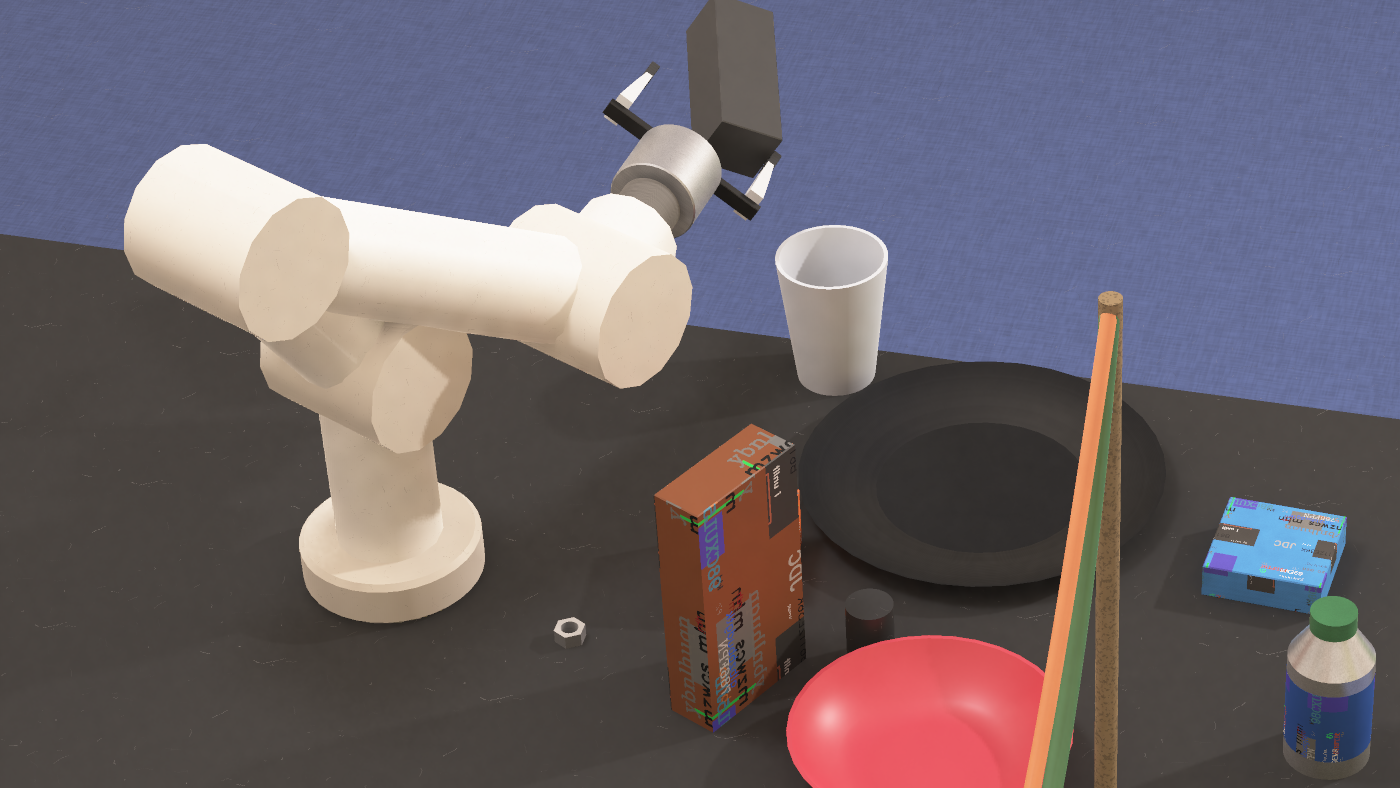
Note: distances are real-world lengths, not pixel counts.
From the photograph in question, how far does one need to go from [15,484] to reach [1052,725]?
0.983 meters

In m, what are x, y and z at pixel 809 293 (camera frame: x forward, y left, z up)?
(2.697, -0.079, 0.073)

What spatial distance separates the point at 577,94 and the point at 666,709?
2380mm

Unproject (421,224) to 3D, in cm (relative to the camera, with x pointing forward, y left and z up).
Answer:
(243.8, 18.2, 11.1)

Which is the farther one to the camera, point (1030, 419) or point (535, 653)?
point (1030, 419)

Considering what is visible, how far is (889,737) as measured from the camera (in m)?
2.451

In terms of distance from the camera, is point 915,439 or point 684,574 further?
point 915,439

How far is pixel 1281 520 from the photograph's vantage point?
8.445ft

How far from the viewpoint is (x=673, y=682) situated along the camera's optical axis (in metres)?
2.472

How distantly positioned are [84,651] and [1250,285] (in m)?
2.110

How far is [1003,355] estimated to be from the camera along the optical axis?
4.286 metres

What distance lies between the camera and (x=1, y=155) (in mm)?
4754

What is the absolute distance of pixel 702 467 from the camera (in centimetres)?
240.1

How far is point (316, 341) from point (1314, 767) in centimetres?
70.0

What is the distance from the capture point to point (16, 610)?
261.5 cm

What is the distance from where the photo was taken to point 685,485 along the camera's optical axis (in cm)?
238.7

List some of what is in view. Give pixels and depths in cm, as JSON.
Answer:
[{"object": "cup", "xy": [833, 305], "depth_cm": 270.0}, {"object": "nut", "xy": [569, 632], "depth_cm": 256.1}]

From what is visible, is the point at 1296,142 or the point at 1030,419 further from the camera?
the point at 1296,142
